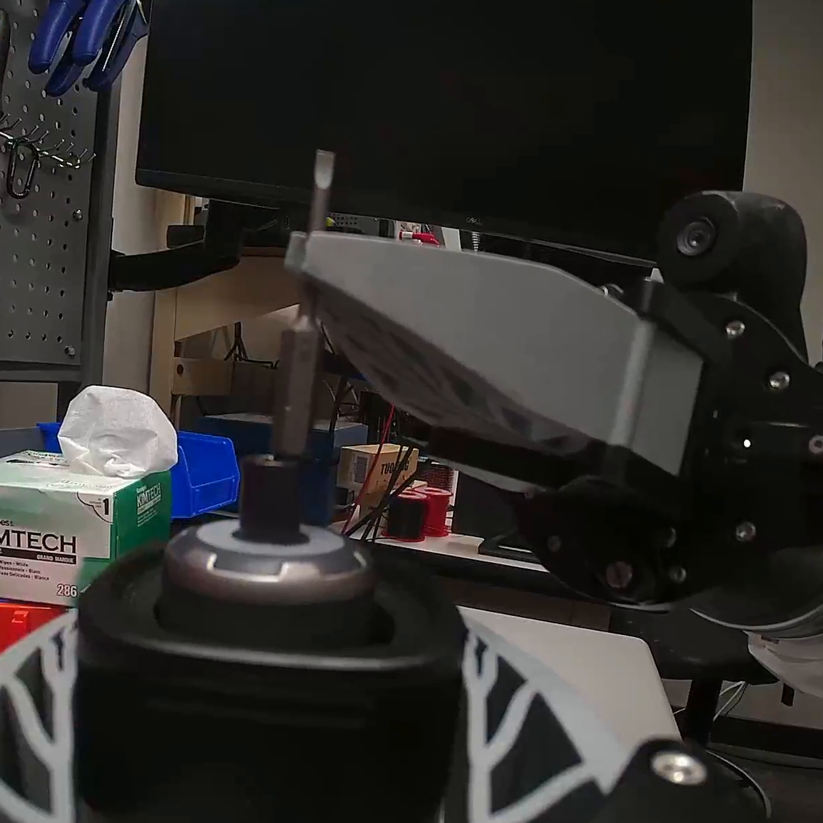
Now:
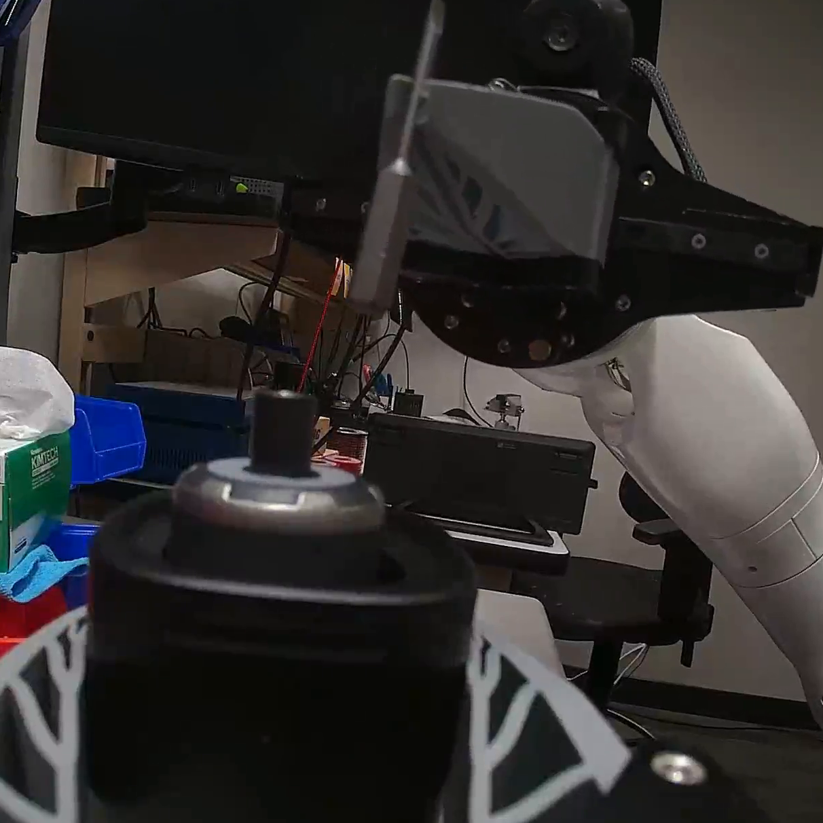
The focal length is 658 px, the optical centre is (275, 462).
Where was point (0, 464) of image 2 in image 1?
[108, 503]
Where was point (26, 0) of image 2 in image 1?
[120, 45]
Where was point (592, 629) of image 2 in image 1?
[691, 667]
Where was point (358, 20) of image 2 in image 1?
[449, 52]
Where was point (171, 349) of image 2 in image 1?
[257, 381]
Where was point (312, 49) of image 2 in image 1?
[405, 83]
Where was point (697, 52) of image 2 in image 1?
[780, 66]
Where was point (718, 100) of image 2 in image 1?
[805, 114]
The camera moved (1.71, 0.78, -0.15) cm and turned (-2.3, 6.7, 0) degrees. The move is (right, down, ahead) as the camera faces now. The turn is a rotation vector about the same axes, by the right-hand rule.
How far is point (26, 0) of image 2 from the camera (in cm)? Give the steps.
In image 1: (120, 45)
Lens distortion: too large to triangulate
Depth ≈ 54.2 cm
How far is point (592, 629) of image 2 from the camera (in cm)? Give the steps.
In image 1: (691, 667)
Lens distortion: too large to triangulate
Depth ≈ 127.4 cm
